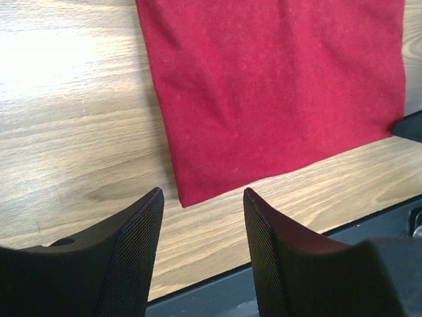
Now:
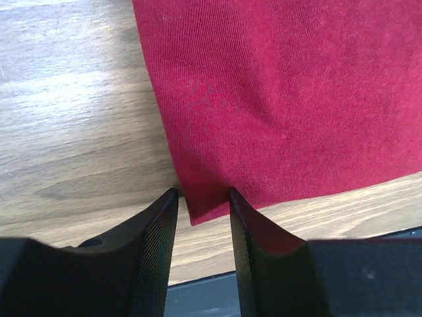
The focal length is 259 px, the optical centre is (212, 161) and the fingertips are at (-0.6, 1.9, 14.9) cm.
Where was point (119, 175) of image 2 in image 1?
[144, 179]
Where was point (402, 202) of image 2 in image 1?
[339, 196]
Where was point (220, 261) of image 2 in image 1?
[217, 259]
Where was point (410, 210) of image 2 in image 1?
[347, 203]
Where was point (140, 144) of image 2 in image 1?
[158, 155]
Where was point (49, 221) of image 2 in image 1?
[90, 221]
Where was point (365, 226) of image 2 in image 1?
[320, 220]
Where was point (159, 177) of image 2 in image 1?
[170, 180]
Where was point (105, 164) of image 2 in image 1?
[135, 170]
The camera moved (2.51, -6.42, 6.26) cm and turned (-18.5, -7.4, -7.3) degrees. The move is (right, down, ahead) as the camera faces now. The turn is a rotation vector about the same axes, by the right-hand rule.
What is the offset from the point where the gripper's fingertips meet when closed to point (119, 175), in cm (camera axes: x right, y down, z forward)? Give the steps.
Match in image 1: (144, 179)
Lens distortion: small
With the camera's turn undone = (144, 179) rotated by (18.5, 7.4, 7.3) degrees = (181, 88)
Disparity in y = 88 − 175 = -87 px
Pixels from centre = 88 − 161 = -73 px
Depth = (focal length × move down − pixels from centre × move ahead) ÷ disparity = (259 × (-6.42) − (-73) × 6.26) ÷ (-87) = (-1662.78 − (-456.98)) ÷ (-87) = -1205.8 ÷ (-87) = 13.9 cm
Right of the camera = (x − centre x) × depth ÷ focal length = (119 − 212) × 13.9 ÷ 259 = -5.0 cm
Down from the camera = (y − centre y) × depth ÷ focal length = (175 − 161) × 13.9 ÷ 259 = 0.8 cm
Offset = (right, down, depth) − fingertips = (-5.0, 0.8, 13.9) − (-0.6, 1.9, 14.9) = (-4.4, -1.1, -1.0) cm
Would closing now pinch that exact spot? maybe
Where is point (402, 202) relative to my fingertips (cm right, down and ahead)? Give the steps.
Match in image 1: (339, 196)
Lens distortion: small
With the camera's turn undone = (339, 196) rotated by (18.5, 7.4, 7.3) degrees = (383, 131)
Disparity in y = 131 − 202 = -71 px
Pixels from centre = 131 − 161 = -30 px
Depth = (focal length × move down − pixels from centre × move ahead) ÷ disparity = (259 × (-6.42) − (-30) × 6.26) ÷ (-71) = (-1662.78 − (-187.8)) ÷ (-71) = -1474.98 ÷ (-71) = 20.8 cm
Right of the camera ≈ 15.5 cm
Down from the camera ≈ 3.3 cm
Offset = (right, down, depth) − fingertips = (15.5, 3.3, 20.8) − (-0.6, 1.9, 14.9) = (16.1, 1.4, 5.9) cm
Would closing now pinch that exact spot? no
